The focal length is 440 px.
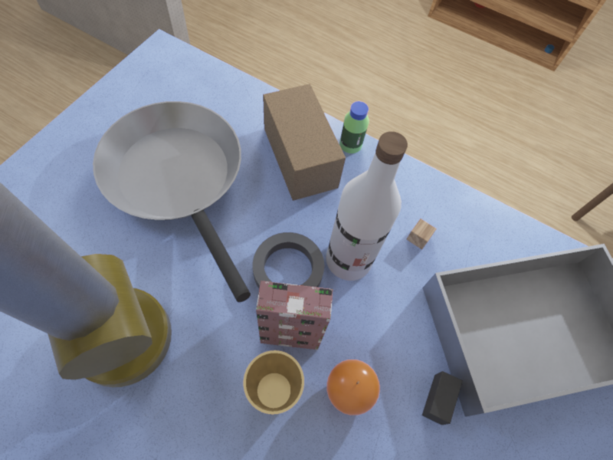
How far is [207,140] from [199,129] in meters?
0.03

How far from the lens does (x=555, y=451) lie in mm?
608

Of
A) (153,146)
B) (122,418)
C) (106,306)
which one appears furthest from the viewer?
(153,146)

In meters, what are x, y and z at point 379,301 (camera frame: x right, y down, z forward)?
(0.114, 0.112, 0.690)

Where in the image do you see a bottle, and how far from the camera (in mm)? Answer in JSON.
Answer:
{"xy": [355, 128], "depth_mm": 755}

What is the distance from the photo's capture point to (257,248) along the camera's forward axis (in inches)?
27.21

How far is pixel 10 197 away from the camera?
0.32 meters

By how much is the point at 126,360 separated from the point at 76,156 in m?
0.41

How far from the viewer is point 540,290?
0.71 m

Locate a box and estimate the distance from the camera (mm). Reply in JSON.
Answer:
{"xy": [293, 314], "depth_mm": 501}

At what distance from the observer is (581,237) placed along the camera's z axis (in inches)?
64.34

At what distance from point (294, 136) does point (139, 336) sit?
1.252 ft

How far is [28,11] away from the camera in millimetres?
1981

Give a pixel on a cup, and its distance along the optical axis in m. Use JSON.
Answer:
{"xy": [273, 382], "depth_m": 0.622}

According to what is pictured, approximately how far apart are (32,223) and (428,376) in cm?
53.9

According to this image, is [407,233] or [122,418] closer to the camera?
[122,418]

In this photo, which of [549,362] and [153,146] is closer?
[549,362]

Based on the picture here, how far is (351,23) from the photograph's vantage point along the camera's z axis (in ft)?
6.83

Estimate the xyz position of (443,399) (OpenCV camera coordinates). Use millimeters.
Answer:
(184, 228, 596)

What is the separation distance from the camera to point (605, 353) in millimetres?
673
